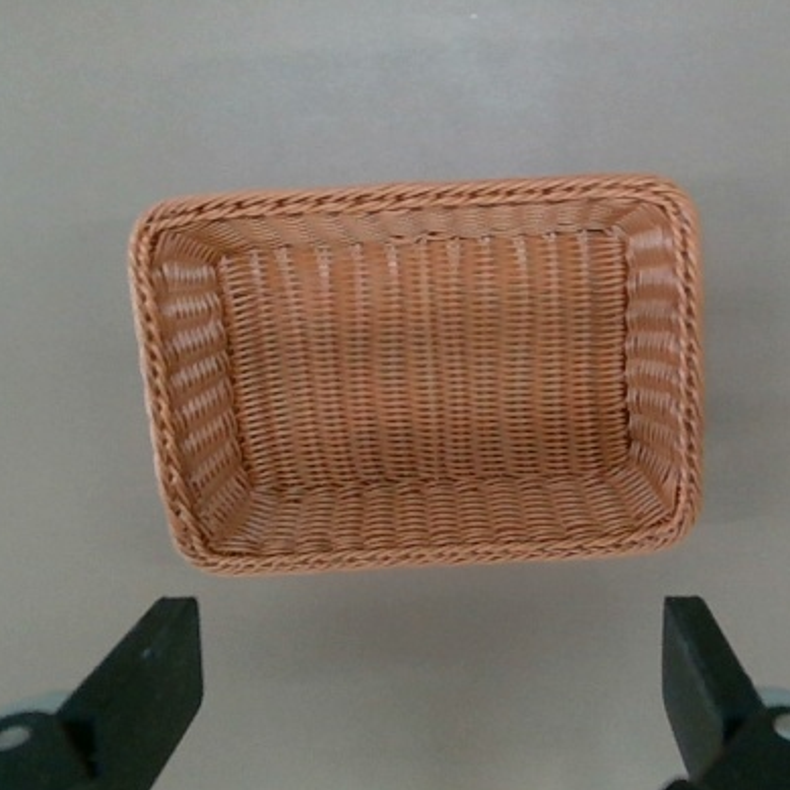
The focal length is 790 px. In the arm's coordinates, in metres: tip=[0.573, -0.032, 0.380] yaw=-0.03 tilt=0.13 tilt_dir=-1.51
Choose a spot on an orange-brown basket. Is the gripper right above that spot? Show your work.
Orange-brown basket: pixel (419, 195)
Where the gripper would land: (460, 291)
Gap right in the image ≈ -0.022 m
Gap up in the image ≈ 0.067 m
Image right, in the arm's axes = (cos(yaw), sin(yaw)) = (cos(-0.03), sin(-0.03)) = (1.000, -0.030)
Image up, in the arm's axes = (-sin(yaw), cos(yaw)) = (0.030, 1.000)
Move = gap right · image right + gap up · image up = -0.022 · (1.000, -0.030) + 0.067 · (0.030, 1.000) = (-0.020, 0.068) m
New position = tip + move = (0.573, -0.032) + (-0.020, 0.068) = (0.553, 0.036) m
Distance to move = √((-0.020)² + 0.068²) = 0.071 m
Lined up (within 0.02 m)? 0.071 ≥ 0.02, so no
